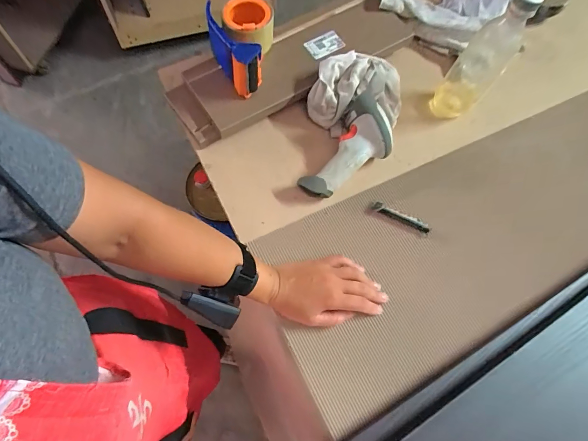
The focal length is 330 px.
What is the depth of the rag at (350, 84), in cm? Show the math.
Edges: (307, 96), (400, 96)
True span ~ 14.7 cm
Span in pixels = 400 - 307 = 93 px
Depth = focal length * true span / span in pixels = 330 * 14.7 / 93 = 52.2 cm
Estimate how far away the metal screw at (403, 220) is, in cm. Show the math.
Edges: (371, 204), (430, 231)
True span ~ 9.6 cm
Span in pixels = sqrt((430 - 371)**2 + (231 - 204)**2) = 65 px
Depth = focal length * true span / span in pixels = 330 * 9.6 / 65 = 48.7 cm
